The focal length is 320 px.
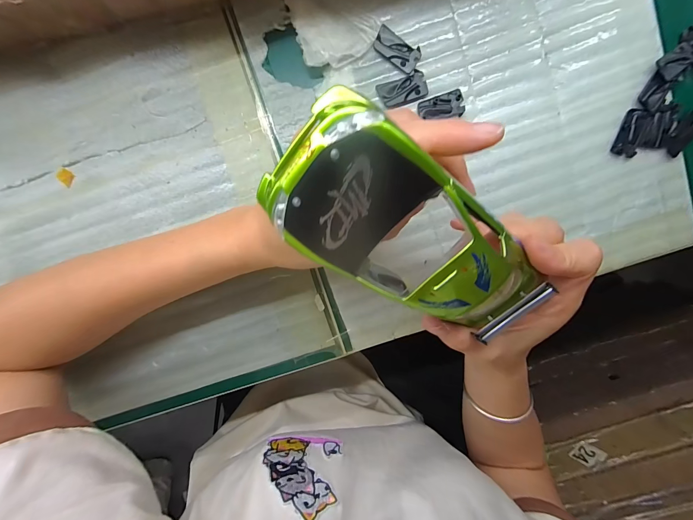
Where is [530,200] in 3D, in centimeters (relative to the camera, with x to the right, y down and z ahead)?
(13.7, -4.4, 23.9)

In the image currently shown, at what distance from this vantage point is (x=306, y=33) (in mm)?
218

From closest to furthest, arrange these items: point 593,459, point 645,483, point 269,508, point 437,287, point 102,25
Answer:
point 437,287
point 269,508
point 102,25
point 645,483
point 593,459

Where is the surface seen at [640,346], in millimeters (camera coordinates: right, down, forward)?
(559, 164, 612)

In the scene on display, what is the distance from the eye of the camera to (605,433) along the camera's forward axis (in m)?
0.44

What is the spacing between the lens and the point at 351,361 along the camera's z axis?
1.290ft

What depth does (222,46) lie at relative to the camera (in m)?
0.23

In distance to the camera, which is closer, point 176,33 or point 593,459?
point 176,33

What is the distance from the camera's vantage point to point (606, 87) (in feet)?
0.75

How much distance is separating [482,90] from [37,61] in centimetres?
31.5

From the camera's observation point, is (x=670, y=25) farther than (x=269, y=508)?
Yes

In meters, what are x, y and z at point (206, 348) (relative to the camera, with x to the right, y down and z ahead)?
(-0.110, 0.069, 0.252)

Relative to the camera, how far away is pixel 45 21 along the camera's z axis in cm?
20.5

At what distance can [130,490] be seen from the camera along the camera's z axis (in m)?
0.17

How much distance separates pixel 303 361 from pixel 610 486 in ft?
1.35

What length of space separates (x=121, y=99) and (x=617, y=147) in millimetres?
358

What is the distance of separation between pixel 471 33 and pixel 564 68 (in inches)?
2.80

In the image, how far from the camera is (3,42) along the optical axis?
0.694ft

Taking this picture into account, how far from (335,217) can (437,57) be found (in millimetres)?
191

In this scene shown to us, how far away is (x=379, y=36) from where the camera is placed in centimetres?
22.2

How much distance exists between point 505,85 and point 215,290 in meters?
0.26

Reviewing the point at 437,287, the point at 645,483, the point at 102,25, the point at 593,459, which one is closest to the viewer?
the point at 437,287

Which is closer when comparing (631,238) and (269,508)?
(269,508)
